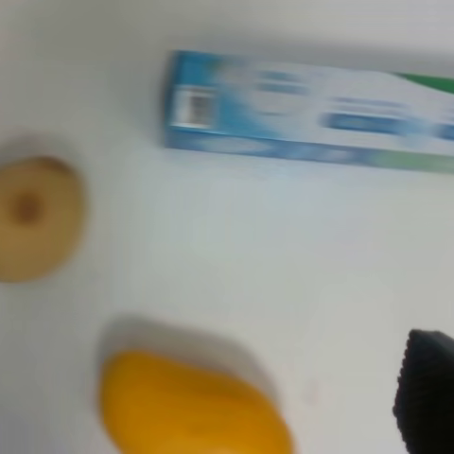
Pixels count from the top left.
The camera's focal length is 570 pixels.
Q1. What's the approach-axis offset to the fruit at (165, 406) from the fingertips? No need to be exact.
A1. approx. 13 centimeters

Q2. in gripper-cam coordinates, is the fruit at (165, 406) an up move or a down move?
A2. down

